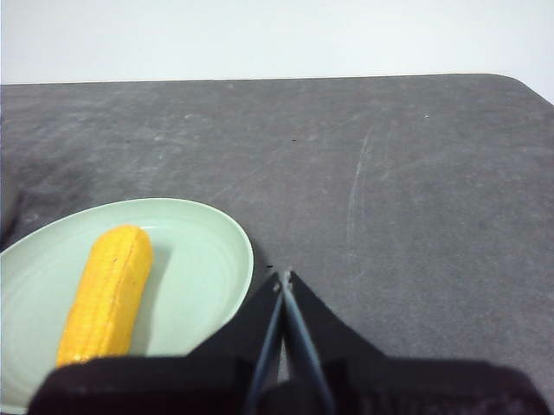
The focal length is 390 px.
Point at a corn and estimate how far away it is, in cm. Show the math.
Position in the image: (108, 290)
Opposite edges: (77, 291), (137, 307)
Span in the image = sqrt((137 - 77)^2 + (307 - 291)^2) = 62 px
True span: about 3.8 cm
Distance from the camera = focal length * true span / span in the image = 390 * 3.8 / 62 = 23.9 cm
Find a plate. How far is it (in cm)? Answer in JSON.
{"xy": [217, 260], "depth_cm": 31.1}
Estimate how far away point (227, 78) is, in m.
0.75
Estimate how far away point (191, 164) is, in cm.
46.5
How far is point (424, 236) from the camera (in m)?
0.34
